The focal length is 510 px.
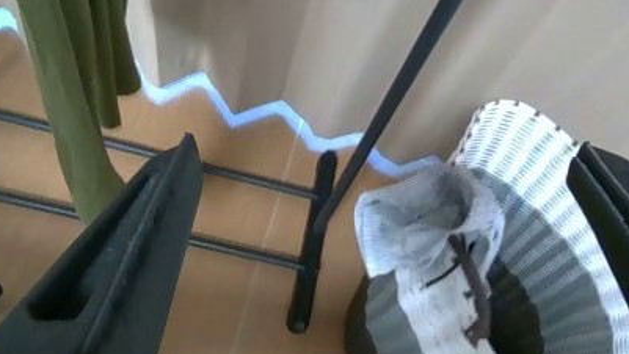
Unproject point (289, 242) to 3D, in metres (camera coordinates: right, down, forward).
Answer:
(-0.045, 0.127, 0.992)

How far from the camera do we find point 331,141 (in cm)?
111.5

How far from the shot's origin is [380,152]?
111.5cm

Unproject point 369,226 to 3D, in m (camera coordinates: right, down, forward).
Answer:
(0.066, 0.058, 0.592)

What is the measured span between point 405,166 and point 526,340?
43.6cm

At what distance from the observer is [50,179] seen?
0.94m

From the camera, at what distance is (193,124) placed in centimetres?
105.1

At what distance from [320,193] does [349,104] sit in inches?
8.42

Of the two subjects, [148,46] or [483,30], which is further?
[148,46]

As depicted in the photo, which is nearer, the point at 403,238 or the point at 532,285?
the point at 403,238

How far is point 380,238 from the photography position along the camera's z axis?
0.60 metres

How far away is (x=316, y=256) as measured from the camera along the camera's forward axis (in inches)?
38.63

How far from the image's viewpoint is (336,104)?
111.6cm

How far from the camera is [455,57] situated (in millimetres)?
787

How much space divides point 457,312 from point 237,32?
704 mm

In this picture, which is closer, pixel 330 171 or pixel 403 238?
pixel 403 238

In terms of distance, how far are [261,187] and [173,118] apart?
226mm

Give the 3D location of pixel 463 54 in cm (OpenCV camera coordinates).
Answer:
(23.5, -19.3, 77.7)

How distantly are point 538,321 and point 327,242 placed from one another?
421 mm

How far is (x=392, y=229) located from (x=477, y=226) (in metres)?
0.12

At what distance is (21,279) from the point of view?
85.4 cm
